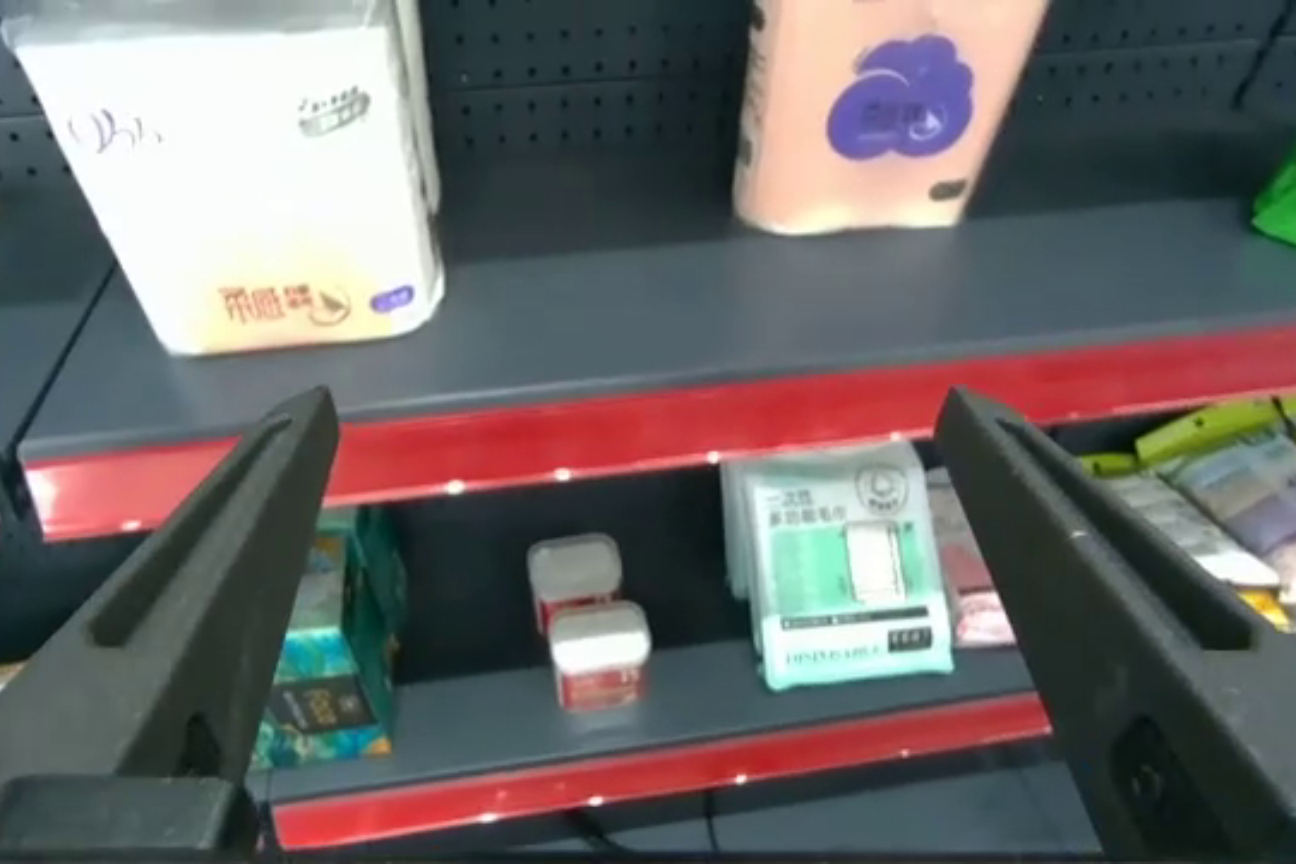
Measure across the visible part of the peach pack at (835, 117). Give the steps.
Physical size ~ 15.5 cm
Edges: (742, 117), (1004, 117)
Apparent size = 1004 - 742 = 262 px
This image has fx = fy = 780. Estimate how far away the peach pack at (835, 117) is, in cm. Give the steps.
Depth = focal length * physical size / apparent size = 780 * 15.5 / 262 = 46.1 cm
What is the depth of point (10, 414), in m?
0.410
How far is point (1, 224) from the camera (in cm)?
53.8
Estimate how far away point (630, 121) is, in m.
0.607
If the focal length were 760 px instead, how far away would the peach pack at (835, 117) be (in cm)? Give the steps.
Depth = focal length * physical size / apparent size = 760 * 15.5 / 262 = 45.0 cm
